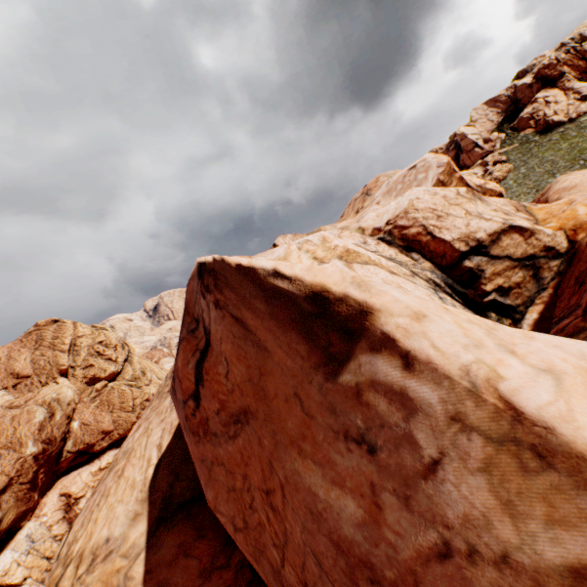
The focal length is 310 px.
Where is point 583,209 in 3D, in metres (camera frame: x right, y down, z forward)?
(14.08, -4.06, 15.06)

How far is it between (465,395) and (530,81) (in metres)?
96.3

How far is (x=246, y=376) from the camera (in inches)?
216

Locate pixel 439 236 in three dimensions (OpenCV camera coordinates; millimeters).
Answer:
(7133, -2760, 15258)

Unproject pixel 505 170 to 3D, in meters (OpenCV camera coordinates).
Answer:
(42.11, -24.37, 61.92)

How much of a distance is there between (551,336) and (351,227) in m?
18.4

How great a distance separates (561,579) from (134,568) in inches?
425

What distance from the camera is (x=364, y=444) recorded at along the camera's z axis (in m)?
3.81

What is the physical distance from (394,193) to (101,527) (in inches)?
919

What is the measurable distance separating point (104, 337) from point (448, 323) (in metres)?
66.9

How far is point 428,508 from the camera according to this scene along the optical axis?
11.1ft

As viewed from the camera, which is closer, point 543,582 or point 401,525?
point 543,582

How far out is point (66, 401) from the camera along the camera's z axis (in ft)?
167

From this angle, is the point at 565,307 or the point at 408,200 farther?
the point at 408,200

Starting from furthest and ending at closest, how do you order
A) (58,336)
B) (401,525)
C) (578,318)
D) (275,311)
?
(58,336) > (578,318) > (275,311) > (401,525)

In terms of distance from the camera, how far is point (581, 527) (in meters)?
2.69

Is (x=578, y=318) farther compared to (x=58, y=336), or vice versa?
(x=58, y=336)

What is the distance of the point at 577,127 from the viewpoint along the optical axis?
59009 mm

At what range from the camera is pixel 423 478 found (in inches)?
134

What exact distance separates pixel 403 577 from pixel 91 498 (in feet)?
43.9

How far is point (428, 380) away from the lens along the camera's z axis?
11.0 ft

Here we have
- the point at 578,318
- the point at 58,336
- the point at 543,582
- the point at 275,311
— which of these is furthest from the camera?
the point at 58,336

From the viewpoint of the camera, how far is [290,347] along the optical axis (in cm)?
464
